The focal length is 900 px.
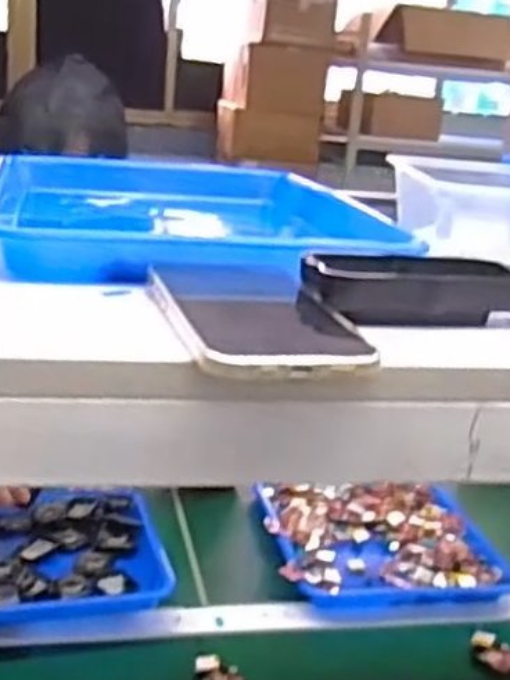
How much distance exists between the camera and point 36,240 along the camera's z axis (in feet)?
1.53

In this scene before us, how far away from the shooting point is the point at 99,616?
84.9cm

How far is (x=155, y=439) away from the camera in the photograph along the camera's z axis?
36.6 cm

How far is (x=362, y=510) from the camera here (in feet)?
3.54

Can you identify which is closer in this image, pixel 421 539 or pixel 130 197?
pixel 130 197

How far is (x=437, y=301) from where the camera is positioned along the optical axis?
0.43 metres

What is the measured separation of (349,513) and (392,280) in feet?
2.26

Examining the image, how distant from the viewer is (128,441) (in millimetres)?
364

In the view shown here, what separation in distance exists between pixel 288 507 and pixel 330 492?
0.195 feet

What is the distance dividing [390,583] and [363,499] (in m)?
0.17

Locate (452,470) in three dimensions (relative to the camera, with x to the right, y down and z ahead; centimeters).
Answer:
(8.8, 5.8, 39.9)

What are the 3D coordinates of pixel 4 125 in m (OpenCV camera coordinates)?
(-0.285, -0.244, 1.027)

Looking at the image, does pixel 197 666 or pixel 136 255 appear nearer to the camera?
pixel 136 255

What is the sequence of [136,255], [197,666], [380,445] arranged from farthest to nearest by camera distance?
[197,666]
[136,255]
[380,445]

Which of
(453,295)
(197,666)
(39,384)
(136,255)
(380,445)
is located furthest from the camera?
(197,666)

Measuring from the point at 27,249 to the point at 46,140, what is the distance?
0.58m

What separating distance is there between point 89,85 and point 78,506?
487mm

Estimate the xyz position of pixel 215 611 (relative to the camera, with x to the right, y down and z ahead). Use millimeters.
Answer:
(-39, 270, 880)

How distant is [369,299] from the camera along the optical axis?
42.3 centimetres

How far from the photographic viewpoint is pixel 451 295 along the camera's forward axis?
43.2 cm

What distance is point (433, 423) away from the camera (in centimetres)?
39.3

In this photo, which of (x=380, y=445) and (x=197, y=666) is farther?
(x=197, y=666)

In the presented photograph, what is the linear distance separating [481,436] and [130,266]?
19.9 centimetres
